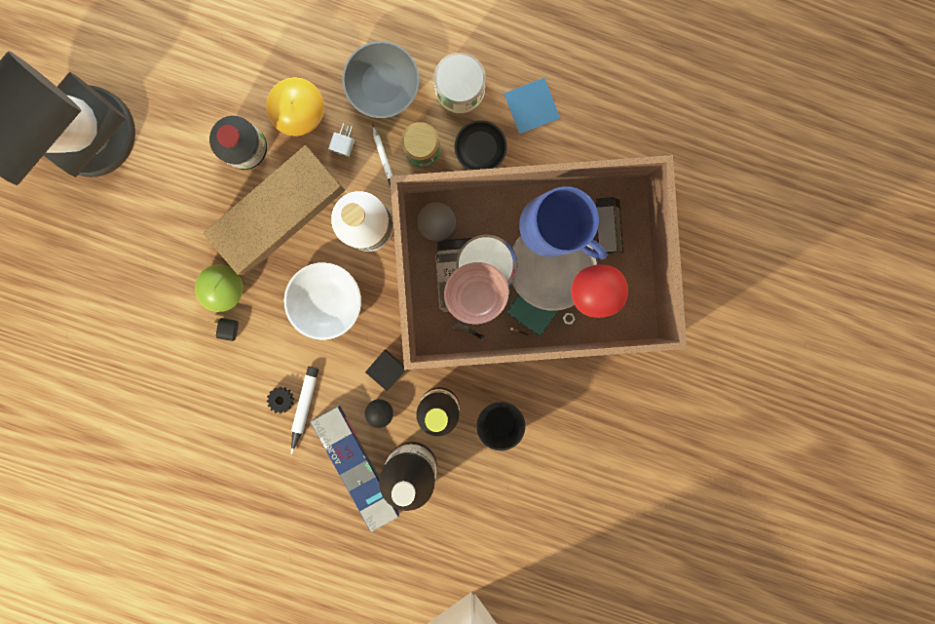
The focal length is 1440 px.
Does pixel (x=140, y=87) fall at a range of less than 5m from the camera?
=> yes
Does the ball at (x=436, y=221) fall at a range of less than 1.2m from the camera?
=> no
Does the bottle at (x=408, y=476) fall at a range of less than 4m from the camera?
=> yes
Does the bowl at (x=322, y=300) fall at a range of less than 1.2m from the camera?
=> no
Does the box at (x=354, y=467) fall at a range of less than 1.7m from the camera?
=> no
